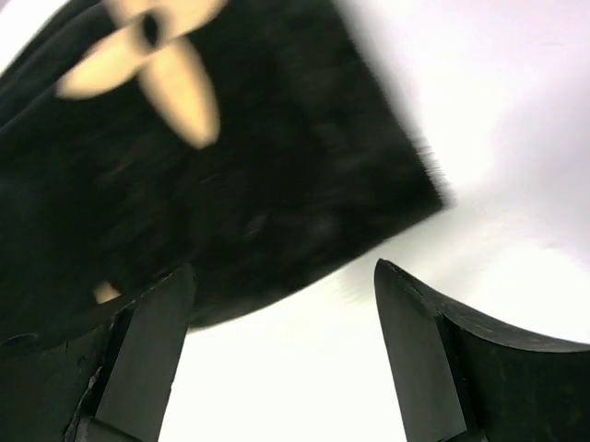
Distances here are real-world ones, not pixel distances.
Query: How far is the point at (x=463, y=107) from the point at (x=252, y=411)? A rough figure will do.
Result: ~27 centimetres
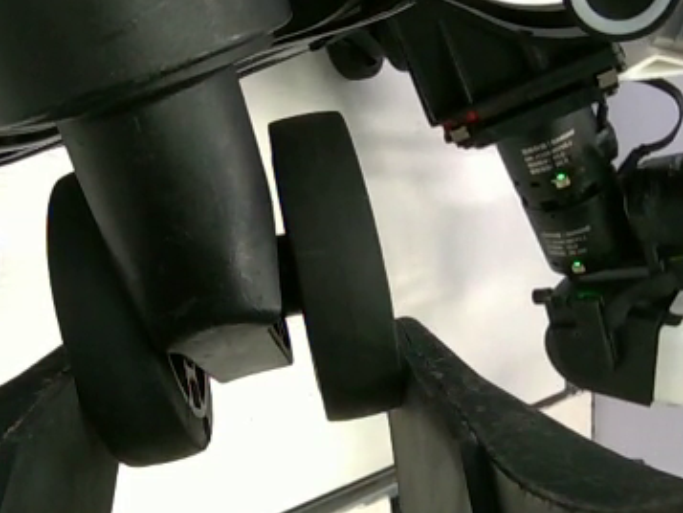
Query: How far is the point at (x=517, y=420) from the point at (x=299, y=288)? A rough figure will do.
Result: ~4 centimetres
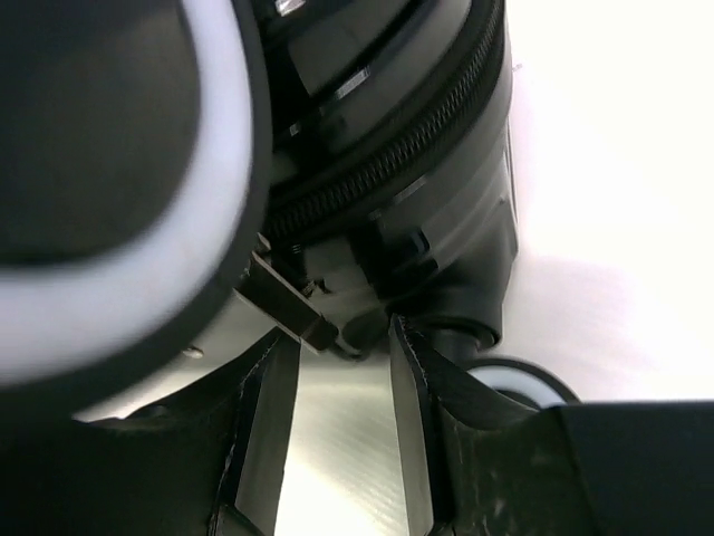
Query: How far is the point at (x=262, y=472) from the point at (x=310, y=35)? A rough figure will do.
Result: ~9 centimetres
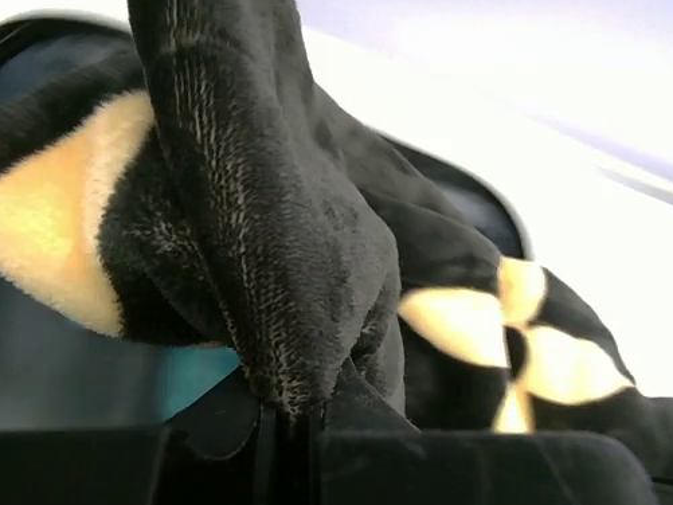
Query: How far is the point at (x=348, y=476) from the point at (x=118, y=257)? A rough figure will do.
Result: ~9 centimetres
